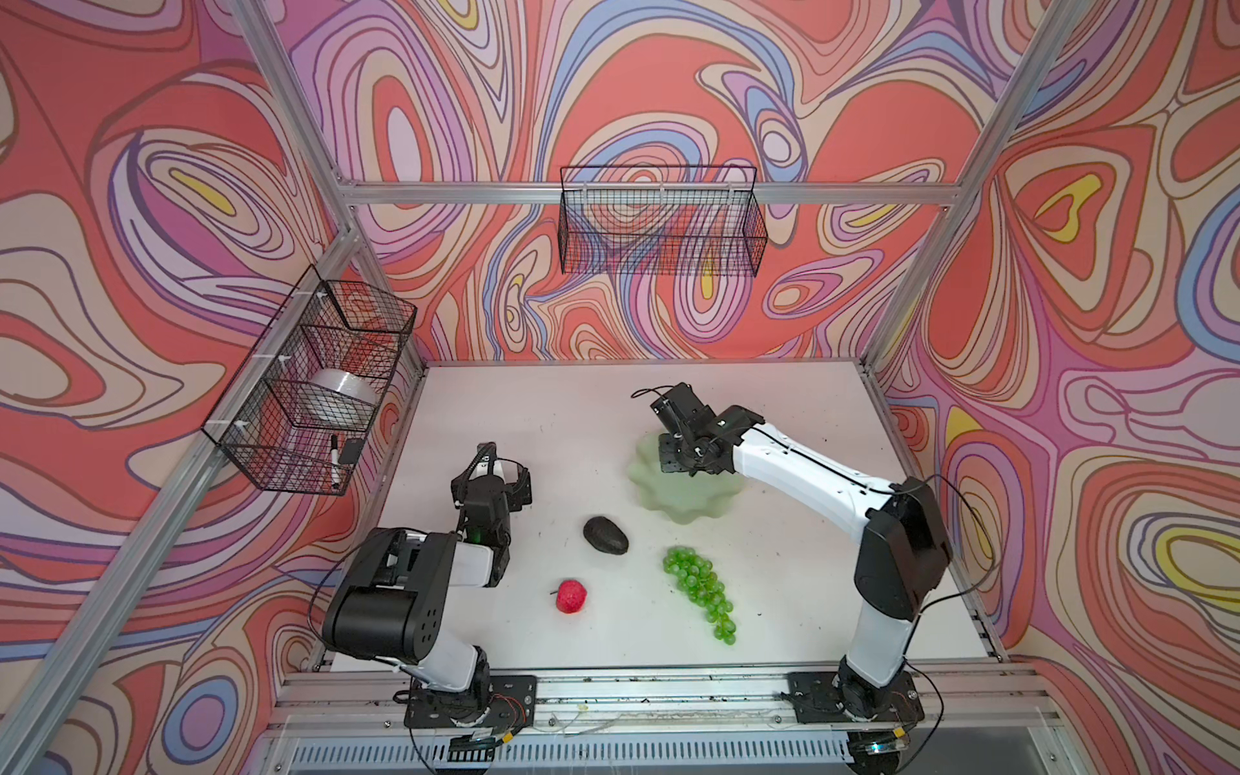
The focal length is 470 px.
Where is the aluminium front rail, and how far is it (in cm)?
(316, 699), 75.9 cm
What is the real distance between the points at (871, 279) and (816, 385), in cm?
27.8
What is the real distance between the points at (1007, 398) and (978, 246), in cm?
30.9
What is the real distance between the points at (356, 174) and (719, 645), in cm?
108.2
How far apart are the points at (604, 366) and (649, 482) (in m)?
0.40
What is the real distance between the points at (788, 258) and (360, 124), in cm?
87.6
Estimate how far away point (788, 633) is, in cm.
81.7
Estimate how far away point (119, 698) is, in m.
0.52
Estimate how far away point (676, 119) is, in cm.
85.4
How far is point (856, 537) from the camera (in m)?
0.51
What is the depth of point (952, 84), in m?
0.81
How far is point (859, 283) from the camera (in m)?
1.12
